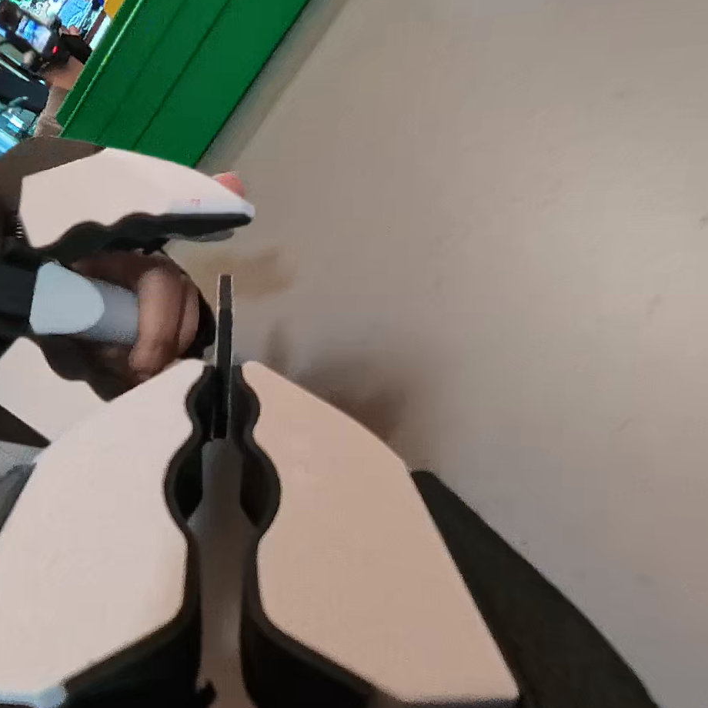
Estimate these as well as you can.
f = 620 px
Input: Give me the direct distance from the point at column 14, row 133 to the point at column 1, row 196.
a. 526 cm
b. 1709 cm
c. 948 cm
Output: a.
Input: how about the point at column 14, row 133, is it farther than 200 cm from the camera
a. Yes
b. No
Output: a.
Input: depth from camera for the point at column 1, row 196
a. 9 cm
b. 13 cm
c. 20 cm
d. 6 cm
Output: c.
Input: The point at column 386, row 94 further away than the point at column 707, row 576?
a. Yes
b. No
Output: a.
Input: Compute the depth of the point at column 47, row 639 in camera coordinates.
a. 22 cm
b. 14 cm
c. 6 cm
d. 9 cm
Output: c.
